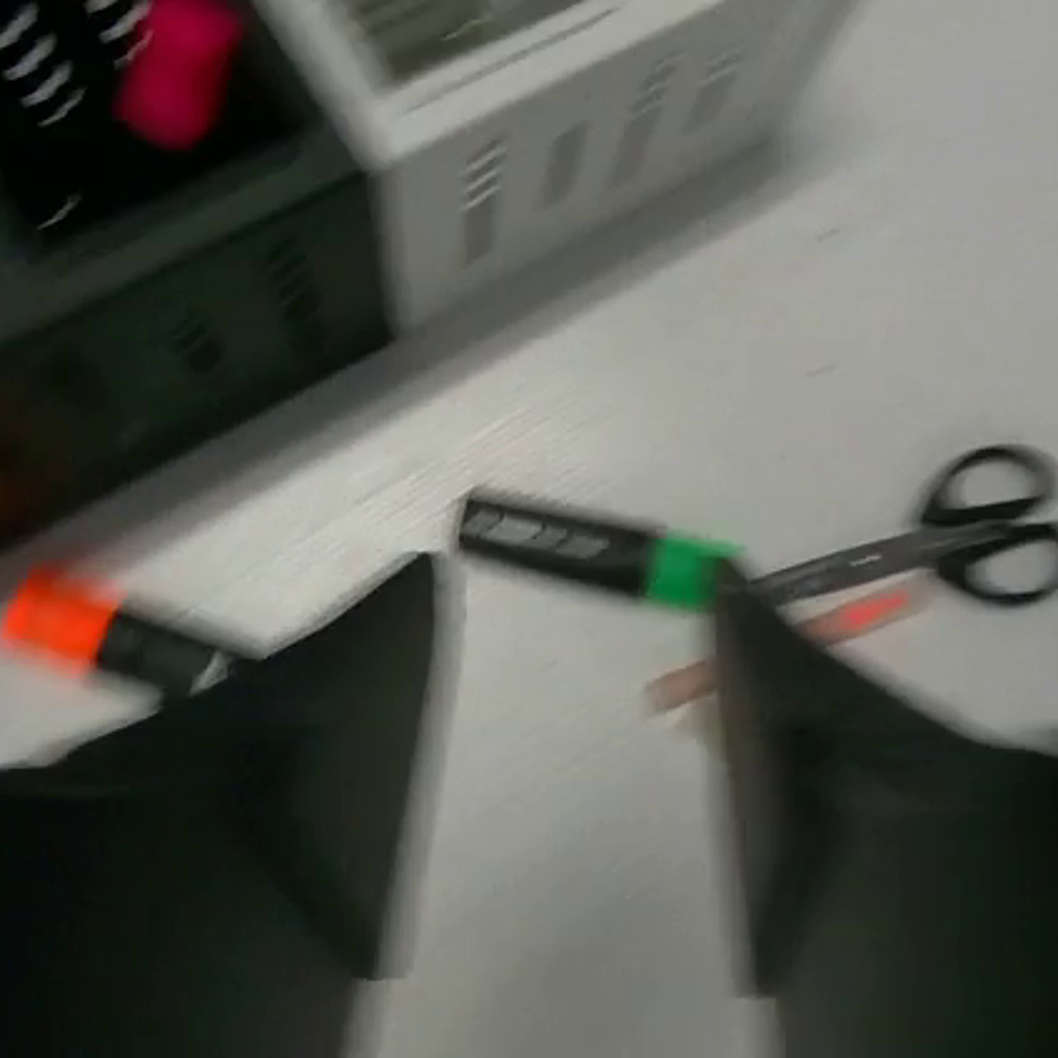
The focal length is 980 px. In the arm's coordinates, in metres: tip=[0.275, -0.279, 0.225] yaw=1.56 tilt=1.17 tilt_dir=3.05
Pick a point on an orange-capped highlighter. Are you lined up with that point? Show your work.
Orange-capped highlighter: pixel (101, 632)
Where the gripper would land if it went straight down: (483, 675)
Error right in the image ≈ -0.126 m
Error up in the image ≈ 0.011 m
Image right, in the arm's axes = (cos(yaw), sin(yaw)) = (cos(1.56), sin(1.56)) = (0.011, 1.000)
Image up, in the arm's axes = (-sin(yaw), cos(yaw)) = (-1.000, 0.011)
Move = error right × image right + error up × image up = -0.126 × (0.011, 1.000) + 0.011 × (-1.000, 0.011) = (-0.012, -0.126) m
Goal = tip + move = (0.275, -0.279) + (-0.012, -0.126) = (0.263, -0.405) m
Distance to move = √((-0.012)² + (-0.126)²) = 0.127 m
Lined up (within 0.02 m)? 0.127 ≥ 0.02, so no
